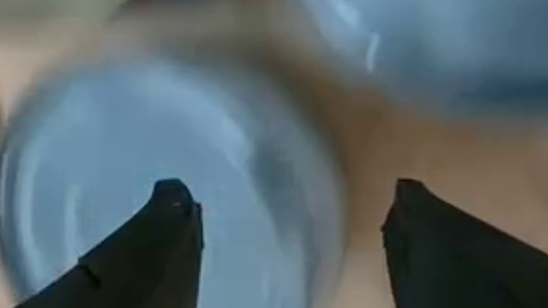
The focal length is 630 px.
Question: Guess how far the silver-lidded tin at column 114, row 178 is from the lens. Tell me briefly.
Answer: The camera is 142 millimeters from the silver-lidded tin at column 114, row 178.

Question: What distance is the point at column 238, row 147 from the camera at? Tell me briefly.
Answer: Looks like 130 millimeters.

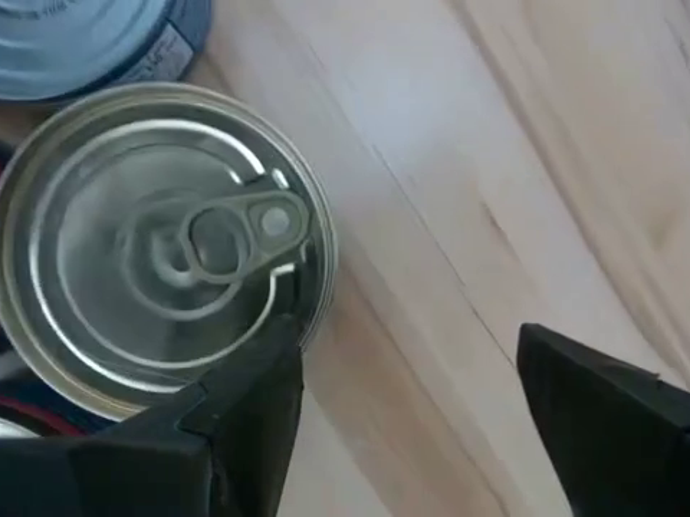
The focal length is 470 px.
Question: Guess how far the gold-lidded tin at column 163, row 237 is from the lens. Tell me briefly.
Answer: The camera is 121 millimeters from the gold-lidded tin at column 163, row 237.

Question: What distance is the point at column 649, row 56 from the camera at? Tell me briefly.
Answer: Looks like 155 millimeters.

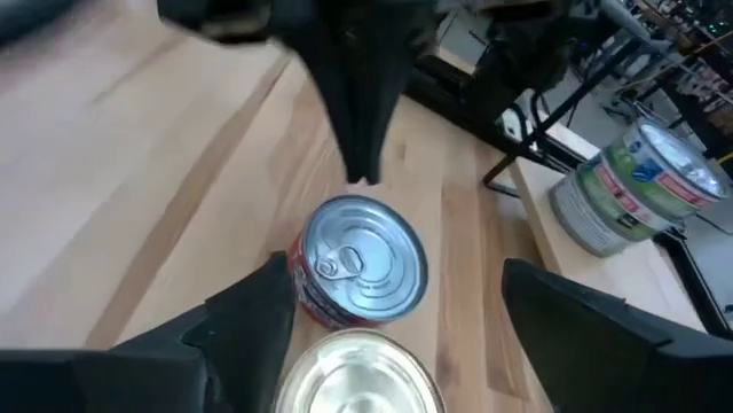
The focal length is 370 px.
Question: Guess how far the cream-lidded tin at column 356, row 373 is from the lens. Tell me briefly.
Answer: The camera is 174 millimeters from the cream-lidded tin at column 356, row 373.

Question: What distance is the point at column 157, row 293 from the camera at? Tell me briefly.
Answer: Looks like 188 millimeters.

